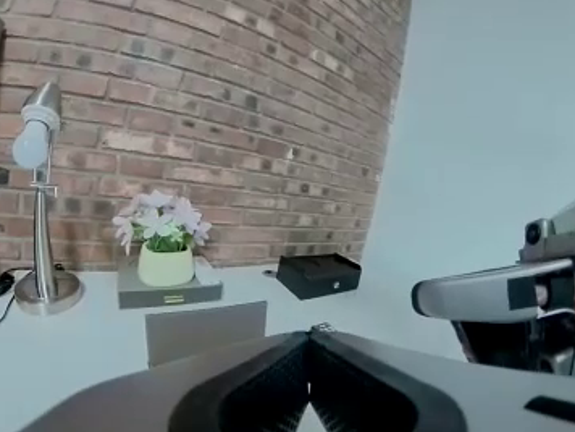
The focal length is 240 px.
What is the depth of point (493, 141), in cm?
76.6
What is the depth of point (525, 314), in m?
0.107
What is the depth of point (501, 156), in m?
0.744
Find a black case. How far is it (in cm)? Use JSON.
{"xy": [314, 275], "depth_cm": 68.1}
